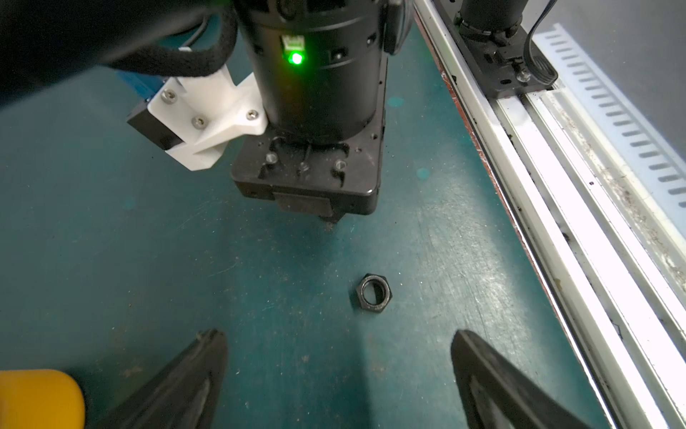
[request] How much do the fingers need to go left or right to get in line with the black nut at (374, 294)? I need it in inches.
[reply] right: 1.1 inches
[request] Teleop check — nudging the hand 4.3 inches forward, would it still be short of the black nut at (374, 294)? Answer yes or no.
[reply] no
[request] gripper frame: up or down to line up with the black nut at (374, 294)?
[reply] down
